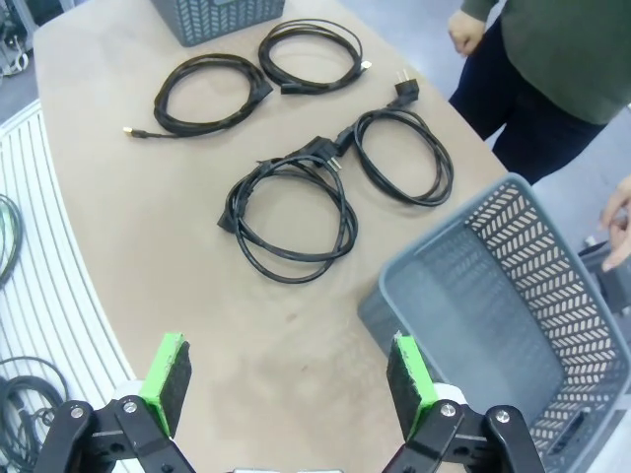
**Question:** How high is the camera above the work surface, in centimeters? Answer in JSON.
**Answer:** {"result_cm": 40.4}

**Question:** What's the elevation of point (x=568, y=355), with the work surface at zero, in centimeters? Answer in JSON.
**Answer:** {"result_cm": 2.3}

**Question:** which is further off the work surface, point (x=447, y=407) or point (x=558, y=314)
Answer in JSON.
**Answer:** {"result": "point (x=447, y=407)"}

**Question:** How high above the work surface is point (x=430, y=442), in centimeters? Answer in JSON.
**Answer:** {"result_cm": 31.7}

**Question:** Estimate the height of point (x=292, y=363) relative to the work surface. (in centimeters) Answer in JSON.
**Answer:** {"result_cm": 0.0}

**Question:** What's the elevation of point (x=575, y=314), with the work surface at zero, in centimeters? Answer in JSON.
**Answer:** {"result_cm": 7.6}

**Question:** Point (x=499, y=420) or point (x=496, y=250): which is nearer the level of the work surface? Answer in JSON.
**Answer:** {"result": "point (x=496, y=250)"}

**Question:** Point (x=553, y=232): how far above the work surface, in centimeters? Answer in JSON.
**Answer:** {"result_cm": 11.5}

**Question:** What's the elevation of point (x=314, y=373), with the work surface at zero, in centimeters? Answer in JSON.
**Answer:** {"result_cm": 0.0}

